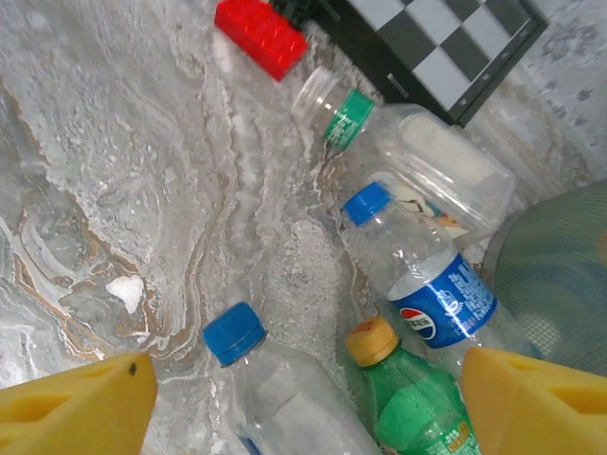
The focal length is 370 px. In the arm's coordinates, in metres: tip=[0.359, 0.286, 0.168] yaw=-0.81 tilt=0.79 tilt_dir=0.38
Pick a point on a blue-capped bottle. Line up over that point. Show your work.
Blue-capped bottle: pixel (270, 390)
Where the gripper would land: (236, 353)
Offset right in the image ≈ 0.017 m
Offset up in the image ≈ -0.017 m
Image right, in the arm's axes = (cos(yaw), sin(yaw)) = (cos(-0.81), sin(-0.81)) = (0.689, -0.724)
Image up, in the arm's axes = (-sin(yaw), cos(yaw)) = (0.724, 0.689)
Move = offset right × image right + offset up × image up = 0.017 × (0.689, -0.724) + (-0.017) × (0.724, 0.689) = (-0.001, -0.024) m
Goal = tip + move = (0.359, 0.286) + (-0.001, -0.024) = (0.358, 0.262) m
Length of the move = √((-0.001)² + (-0.024)²) = 0.024 m
Lined up before the move (within 0.02 m)? 0.024 ≥ 0.02, so no
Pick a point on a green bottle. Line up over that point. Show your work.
Green bottle: pixel (408, 413)
Where the gripper would land: (236, 353)
Offset right in the image ≈ 0.096 m
Offset up in the image ≈ -0.035 m
Image right, in the arm's axes = (cos(yaw), sin(yaw)) = (cos(-0.81), sin(-0.81)) = (0.689, -0.724)
Image up, in the arm's axes = (-sin(yaw), cos(yaw)) = (0.724, 0.689)
Move = offset right × image right + offset up × image up = 0.096 × (0.689, -0.724) + (-0.035) × (0.724, 0.689) = (0.041, -0.094) m
Goal = tip + move = (0.359, 0.286) + (0.041, -0.094) = (0.400, 0.192) m
Length of the move = √(0.041² + (-0.094)²) = 0.103 m
Lined up before the move (within 0.02 m)? 0.103 ≥ 0.02, so no
